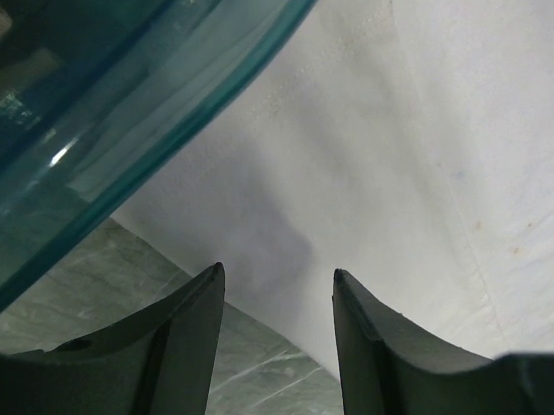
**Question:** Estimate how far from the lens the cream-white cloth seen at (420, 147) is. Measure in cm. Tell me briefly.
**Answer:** The cream-white cloth seen at (420, 147) has a depth from the camera of 17.8 cm.

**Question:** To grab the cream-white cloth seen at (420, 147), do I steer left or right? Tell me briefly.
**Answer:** For alignment with the cream-white cloth seen at (420, 147), the direction of travel is right.

